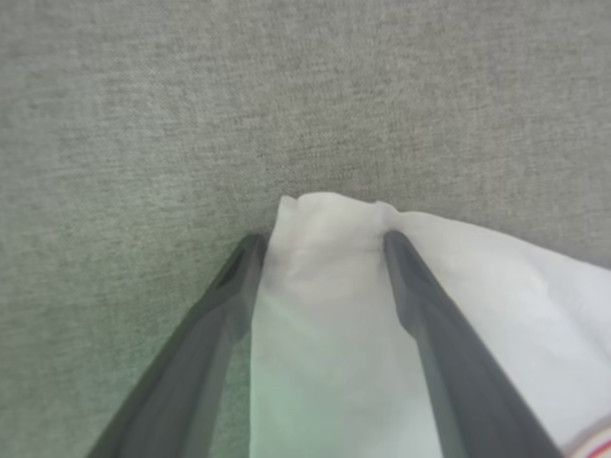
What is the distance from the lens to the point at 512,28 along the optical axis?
8.5 cm

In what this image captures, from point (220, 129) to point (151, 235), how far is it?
3.7cm

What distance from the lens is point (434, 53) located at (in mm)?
86

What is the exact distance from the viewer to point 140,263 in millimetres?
96

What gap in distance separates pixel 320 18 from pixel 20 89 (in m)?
0.083

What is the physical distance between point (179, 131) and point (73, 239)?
1.69 inches

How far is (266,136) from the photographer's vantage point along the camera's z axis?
92 mm

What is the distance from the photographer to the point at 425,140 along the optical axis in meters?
0.092

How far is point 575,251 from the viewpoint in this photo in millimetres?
94

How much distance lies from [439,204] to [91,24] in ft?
0.359

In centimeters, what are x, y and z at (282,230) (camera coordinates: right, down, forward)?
(-0.7, 0.0, 9.5)

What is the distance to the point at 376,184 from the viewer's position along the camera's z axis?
0.309 feet

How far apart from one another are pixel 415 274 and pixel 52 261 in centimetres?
10.2

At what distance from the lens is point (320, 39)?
8.5cm

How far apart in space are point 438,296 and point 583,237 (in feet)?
0.213

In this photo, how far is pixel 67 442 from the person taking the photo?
0.103m

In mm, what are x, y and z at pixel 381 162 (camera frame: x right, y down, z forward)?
(23, -21, 94)

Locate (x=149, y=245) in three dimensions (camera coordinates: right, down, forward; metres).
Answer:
(-0.045, 0.004, 0.095)
